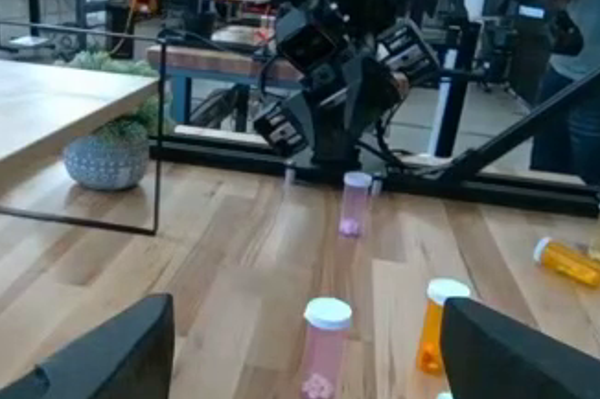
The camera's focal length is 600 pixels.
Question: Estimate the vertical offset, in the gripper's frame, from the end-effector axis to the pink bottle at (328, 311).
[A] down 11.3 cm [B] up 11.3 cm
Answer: A

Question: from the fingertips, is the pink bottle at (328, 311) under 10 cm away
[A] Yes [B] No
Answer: B

